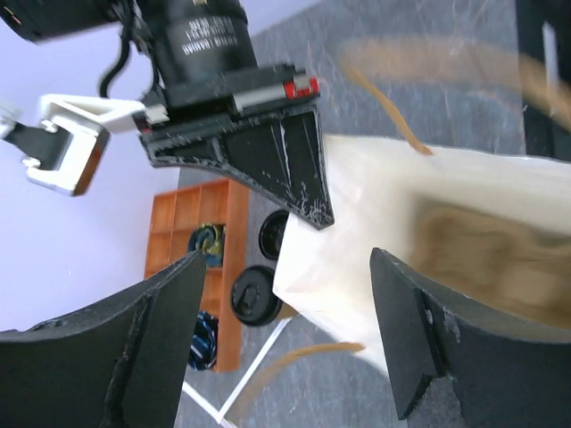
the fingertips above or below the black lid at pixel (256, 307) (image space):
above
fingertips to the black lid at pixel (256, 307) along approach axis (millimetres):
128
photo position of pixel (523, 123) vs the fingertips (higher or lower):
higher
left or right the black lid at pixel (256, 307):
left
